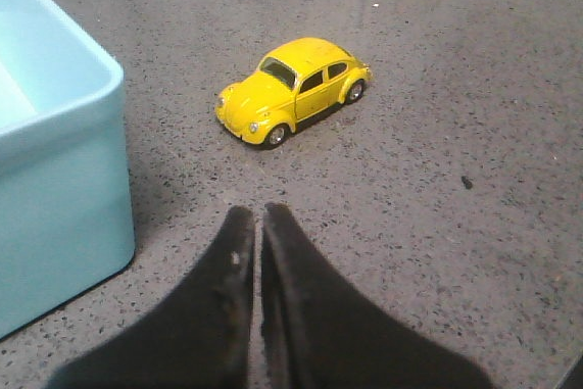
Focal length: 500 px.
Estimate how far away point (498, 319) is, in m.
0.218
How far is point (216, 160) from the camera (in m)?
0.294
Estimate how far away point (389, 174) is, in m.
0.285
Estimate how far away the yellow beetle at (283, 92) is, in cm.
31.9
